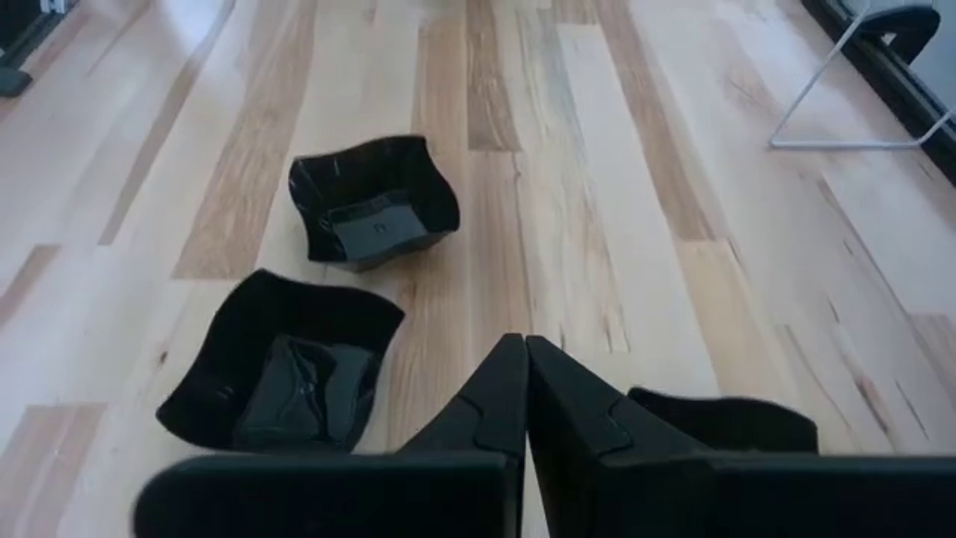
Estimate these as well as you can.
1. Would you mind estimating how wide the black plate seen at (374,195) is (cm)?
9.3
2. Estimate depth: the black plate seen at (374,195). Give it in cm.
32.4
